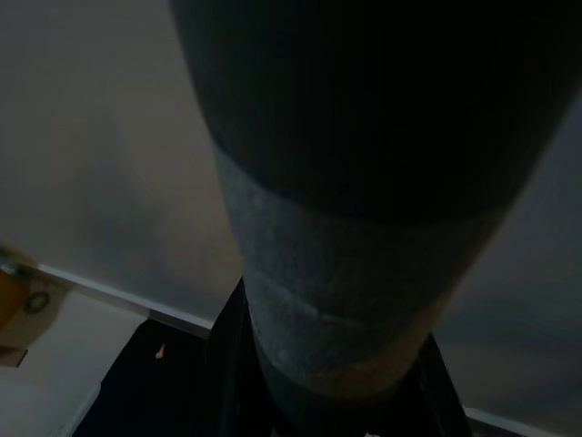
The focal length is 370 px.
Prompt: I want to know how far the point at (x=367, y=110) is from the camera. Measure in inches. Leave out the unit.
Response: 1.6

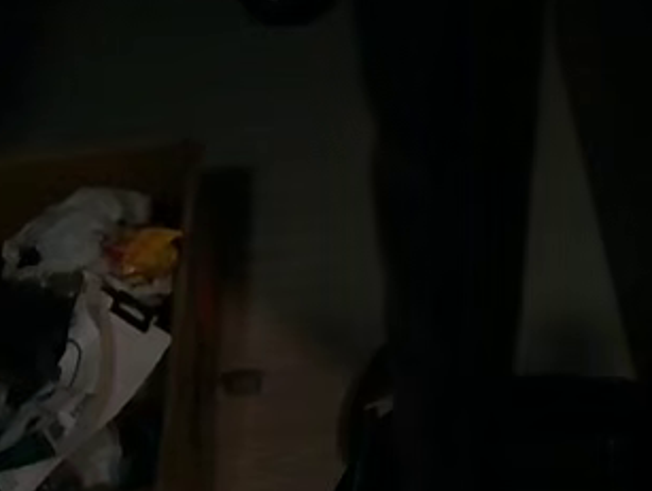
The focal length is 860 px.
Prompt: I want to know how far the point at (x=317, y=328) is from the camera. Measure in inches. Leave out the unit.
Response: 38.3

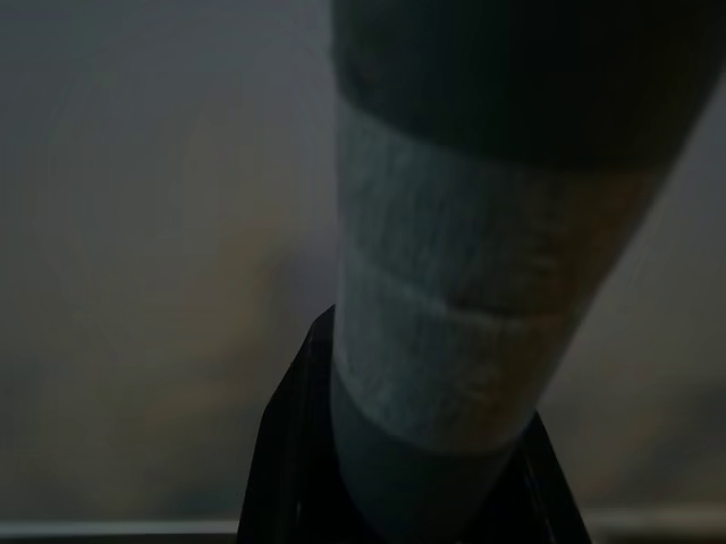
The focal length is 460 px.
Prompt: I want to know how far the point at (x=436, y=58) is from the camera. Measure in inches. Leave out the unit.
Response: 4.0

